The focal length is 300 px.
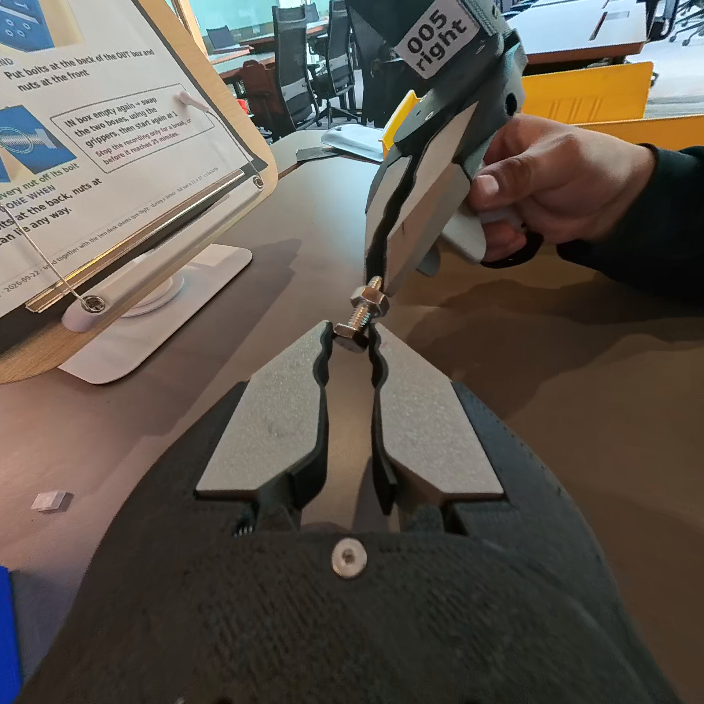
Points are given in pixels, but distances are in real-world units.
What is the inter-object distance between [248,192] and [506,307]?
0.866ft

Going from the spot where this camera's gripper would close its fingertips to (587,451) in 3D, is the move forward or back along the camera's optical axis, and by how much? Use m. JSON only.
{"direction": "forward", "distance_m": 0.026}

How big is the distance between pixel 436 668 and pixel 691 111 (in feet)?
13.171

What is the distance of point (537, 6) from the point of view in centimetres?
244.5

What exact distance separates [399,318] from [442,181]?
0.480 ft

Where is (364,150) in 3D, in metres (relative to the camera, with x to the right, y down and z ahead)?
(0.024, -0.388, 0.570)

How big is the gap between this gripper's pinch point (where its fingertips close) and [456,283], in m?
0.184

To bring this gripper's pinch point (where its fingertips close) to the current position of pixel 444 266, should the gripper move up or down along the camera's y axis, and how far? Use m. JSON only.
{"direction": "up", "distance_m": 0.076}

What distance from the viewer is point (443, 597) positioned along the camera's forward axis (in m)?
0.045

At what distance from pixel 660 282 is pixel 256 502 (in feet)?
0.966

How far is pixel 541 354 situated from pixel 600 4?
319.0 cm

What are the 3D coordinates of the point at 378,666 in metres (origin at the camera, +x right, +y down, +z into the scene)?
(0.004, 0.042, 0.039)

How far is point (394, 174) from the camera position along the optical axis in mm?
180

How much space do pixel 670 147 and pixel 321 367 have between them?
0.337m

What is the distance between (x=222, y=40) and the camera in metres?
4.352

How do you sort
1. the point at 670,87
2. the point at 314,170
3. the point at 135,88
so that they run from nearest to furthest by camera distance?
the point at 135,88, the point at 314,170, the point at 670,87

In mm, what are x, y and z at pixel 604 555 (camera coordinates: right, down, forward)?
(125, 101, 146)

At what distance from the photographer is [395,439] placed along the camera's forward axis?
0.248 ft

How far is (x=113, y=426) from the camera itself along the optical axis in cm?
23.8

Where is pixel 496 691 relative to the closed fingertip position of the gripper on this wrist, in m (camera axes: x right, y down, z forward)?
(0.019, 0.058, -0.115)

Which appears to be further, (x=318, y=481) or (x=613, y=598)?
(x=318, y=481)

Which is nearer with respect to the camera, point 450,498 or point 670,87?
point 450,498

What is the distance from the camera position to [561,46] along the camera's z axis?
3.895ft

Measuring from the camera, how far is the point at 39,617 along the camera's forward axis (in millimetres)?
161

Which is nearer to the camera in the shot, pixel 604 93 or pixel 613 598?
pixel 613 598

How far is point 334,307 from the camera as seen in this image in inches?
11.66

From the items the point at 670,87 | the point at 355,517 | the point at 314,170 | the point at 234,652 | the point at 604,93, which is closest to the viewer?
the point at 234,652
